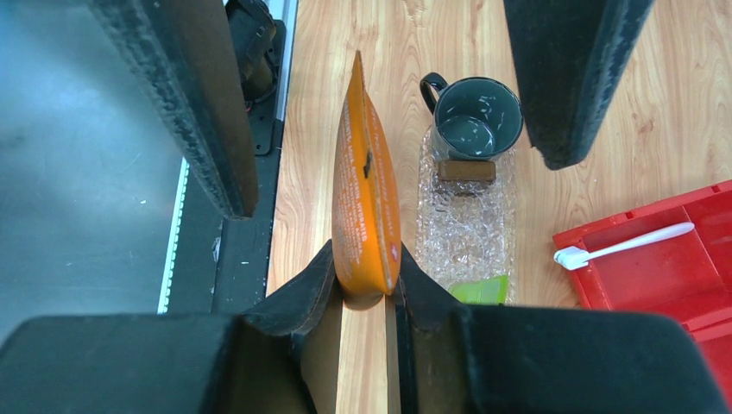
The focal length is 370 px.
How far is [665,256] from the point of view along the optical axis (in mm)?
427

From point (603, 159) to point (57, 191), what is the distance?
0.711 metres

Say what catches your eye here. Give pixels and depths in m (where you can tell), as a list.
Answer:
- red bin (655, 276): 0.423 m
- mug (477, 116): 0.455 m
- clear tray (467, 224)
- green tube (479, 290): 0.314 m

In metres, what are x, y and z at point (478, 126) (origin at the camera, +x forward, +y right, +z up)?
(0.459, 0.144, 0.098)

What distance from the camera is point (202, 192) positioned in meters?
0.476

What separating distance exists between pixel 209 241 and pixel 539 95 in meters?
0.452

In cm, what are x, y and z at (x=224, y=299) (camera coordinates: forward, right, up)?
(44.5, -16.7, -11.4)

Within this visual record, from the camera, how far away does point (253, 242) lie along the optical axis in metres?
0.459

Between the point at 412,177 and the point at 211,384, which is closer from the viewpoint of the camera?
the point at 211,384

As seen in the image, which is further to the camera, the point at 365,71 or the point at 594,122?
the point at 365,71

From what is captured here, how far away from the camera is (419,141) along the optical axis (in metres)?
0.477

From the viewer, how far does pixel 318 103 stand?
19.56 inches

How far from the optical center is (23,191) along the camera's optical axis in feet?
1.619

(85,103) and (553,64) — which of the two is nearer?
(553,64)

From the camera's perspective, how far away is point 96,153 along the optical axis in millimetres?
499

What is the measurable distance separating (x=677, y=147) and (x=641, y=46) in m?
0.144

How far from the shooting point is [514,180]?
458 mm

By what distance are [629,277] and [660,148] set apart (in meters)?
0.169
